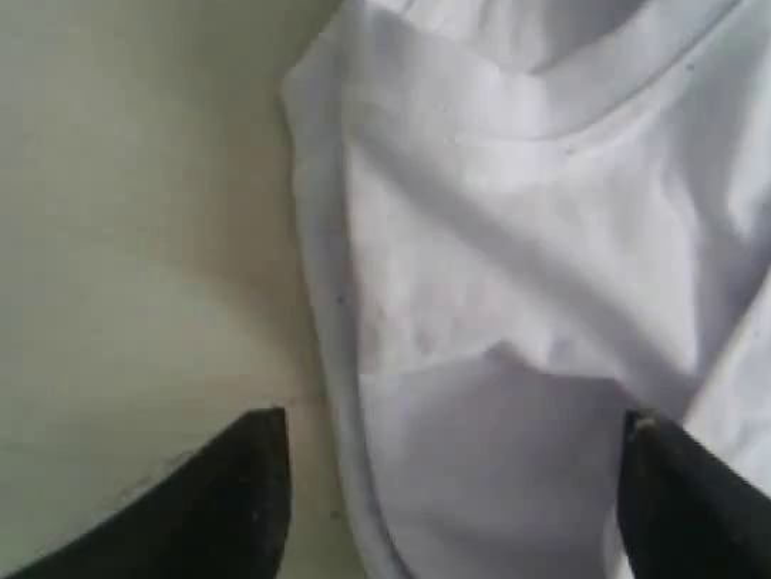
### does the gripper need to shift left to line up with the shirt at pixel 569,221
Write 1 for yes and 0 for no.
0

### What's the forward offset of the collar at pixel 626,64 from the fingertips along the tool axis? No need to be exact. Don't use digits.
Seven centimetres.

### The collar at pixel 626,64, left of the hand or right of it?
Right.

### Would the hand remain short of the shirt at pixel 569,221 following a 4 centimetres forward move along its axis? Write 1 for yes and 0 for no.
1

